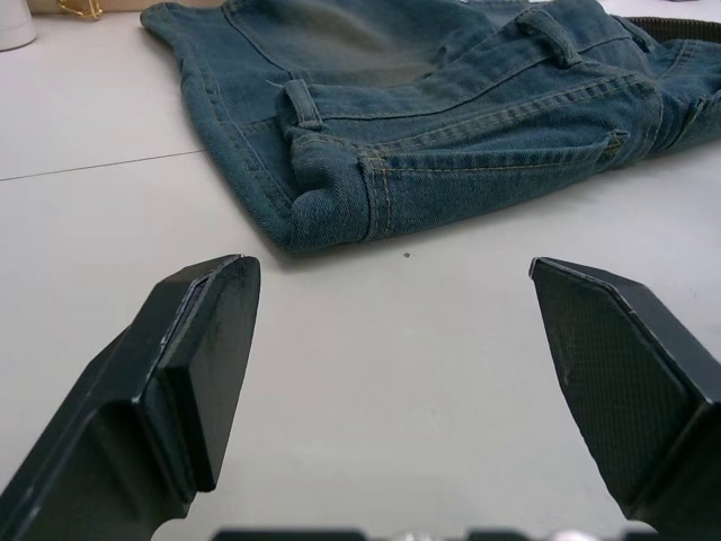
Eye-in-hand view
Operator: If I'm looking through this camera, how far away is the surface at (656, 437)? Round it.
Robot: 6 cm
Operator: Not the pixel distance, the real one: how far is the surface at (284, 473) from the surface at (335, 62)? Round it.
Robot: 33 cm
Operator: How long would a straight line from the surface at (576, 325) to the surface at (649, 387) be? Round it.
Robot: 2 cm
Operator: Say the depth of the surface at (649, 387). Round it.
Robot: 6 cm
Operator: Depth check: which is nearer the camera, the surface at (335, 62) or the surface at (535, 237)?
Robot: the surface at (535, 237)
